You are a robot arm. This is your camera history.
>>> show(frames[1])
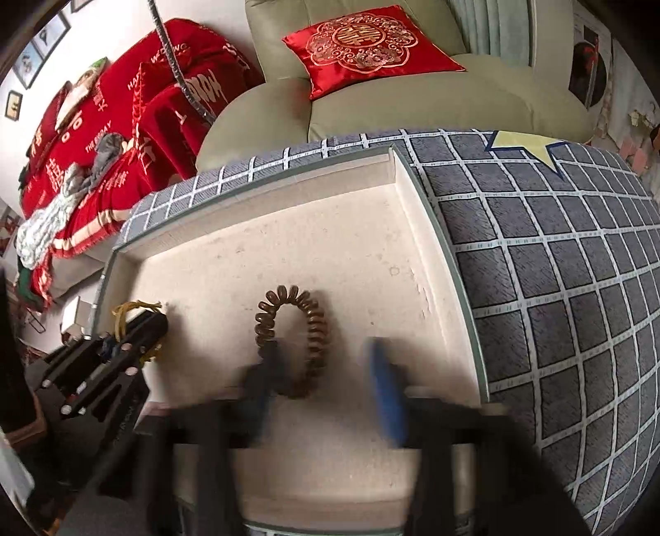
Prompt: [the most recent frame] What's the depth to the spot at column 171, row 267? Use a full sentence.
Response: The picture puts the spot at column 171, row 267 at a depth of 8.0 inches.

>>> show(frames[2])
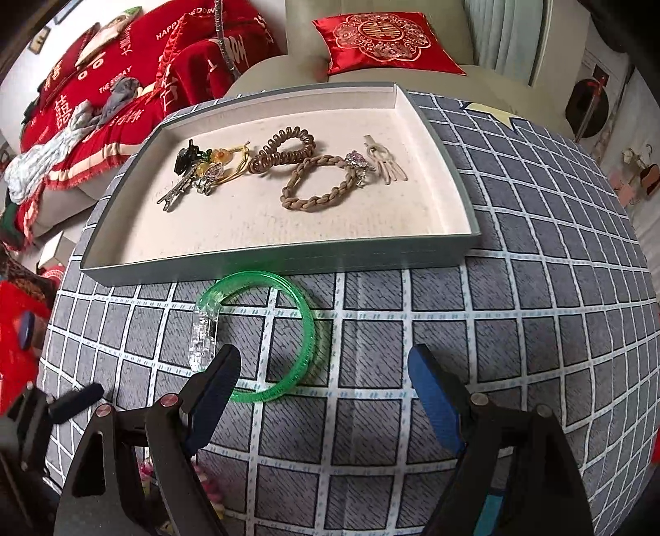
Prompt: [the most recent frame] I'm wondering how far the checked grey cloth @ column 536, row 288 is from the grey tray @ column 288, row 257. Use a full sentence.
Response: The 3D distance between the grey tray @ column 288, row 257 and the checked grey cloth @ column 536, row 288 comes to 6.7 inches.

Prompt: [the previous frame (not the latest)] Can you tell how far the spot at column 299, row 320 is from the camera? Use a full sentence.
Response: In camera coordinates, the spot at column 299, row 320 has a depth of 5.8 inches.

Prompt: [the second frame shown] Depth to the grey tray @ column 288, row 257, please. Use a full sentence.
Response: The grey tray @ column 288, row 257 is at a depth of 5.2 inches.

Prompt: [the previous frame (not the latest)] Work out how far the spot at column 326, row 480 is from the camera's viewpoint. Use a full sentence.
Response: The z-distance from the camera to the spot at column 326, row 480 is 4.1 inches.

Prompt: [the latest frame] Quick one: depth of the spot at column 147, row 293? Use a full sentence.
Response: The estimated depth of the spot at column 147, row 293 from the camera is 6.3 inches.

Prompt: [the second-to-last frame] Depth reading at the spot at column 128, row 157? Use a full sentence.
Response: In camera coordinates, the spot at column 128, row 157 has a depth of 28.5 inches.

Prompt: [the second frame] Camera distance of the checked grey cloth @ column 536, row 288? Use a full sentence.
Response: The checked grey cloth @ column 536, row 288 has a depth from the camera of 5.2 inches.

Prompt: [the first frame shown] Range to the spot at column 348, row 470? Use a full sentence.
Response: The spot at column 348, row 470 sits 4.1 inches from the camera.

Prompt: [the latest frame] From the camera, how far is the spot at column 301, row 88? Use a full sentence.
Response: The camera is separated from the spot at column 301, row 88 by 8.4 inches.

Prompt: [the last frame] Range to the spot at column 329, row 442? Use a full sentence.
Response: The camera is separated from the spot at column 329, row 442 by 4.4 inches.

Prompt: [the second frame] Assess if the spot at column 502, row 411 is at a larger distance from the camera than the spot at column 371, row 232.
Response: no

